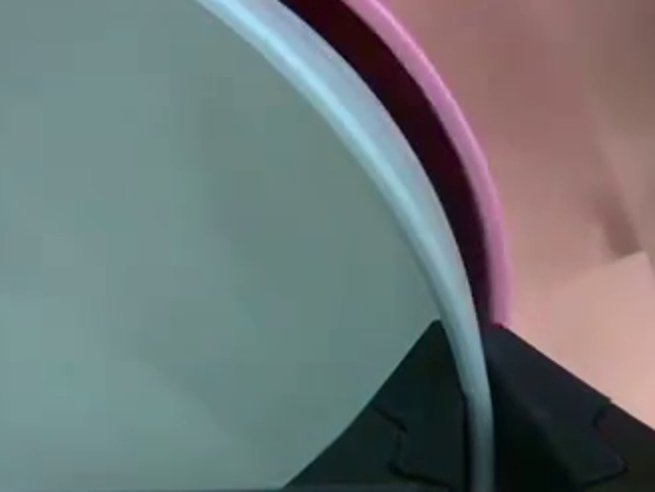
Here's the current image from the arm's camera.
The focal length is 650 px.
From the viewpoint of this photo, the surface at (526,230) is 18.0 centimeters away.
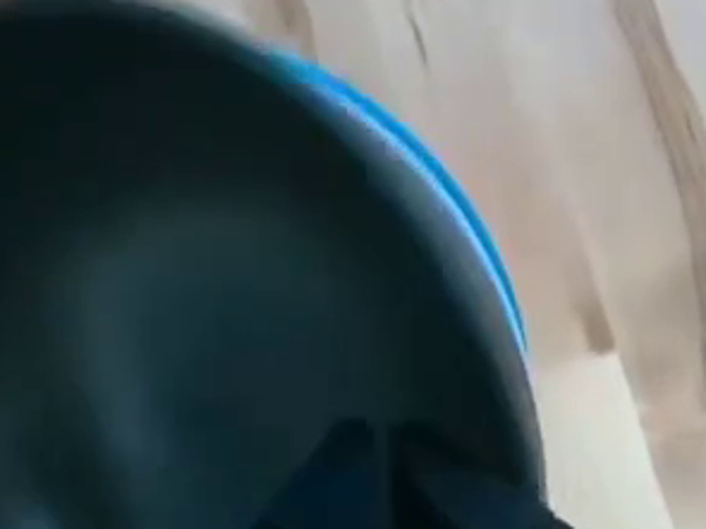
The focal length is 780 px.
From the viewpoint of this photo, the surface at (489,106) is 27.5 centimeters away.
